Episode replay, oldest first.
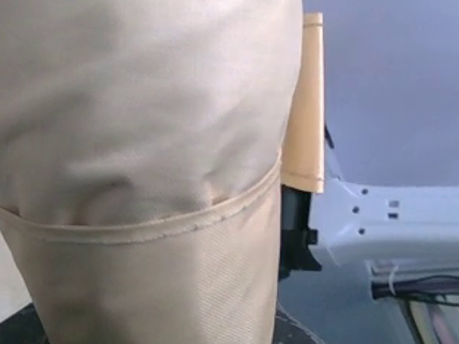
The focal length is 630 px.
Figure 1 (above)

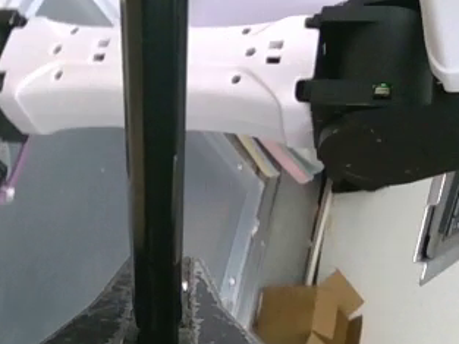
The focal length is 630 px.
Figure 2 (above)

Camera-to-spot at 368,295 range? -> Depth: 271.2 cm.
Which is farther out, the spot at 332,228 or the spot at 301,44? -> The spot at 332,228, by depth.
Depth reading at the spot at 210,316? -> Maybe 10.2 cm.
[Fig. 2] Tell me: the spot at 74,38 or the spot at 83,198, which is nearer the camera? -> the spot at 74,38
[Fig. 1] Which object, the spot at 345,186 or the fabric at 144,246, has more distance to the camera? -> The spot at 345,186 sits farther back.
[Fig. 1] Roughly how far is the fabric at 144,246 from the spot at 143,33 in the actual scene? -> Somewhere around 2.3 cm.
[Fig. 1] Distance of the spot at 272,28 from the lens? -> Around 7.1 cm.
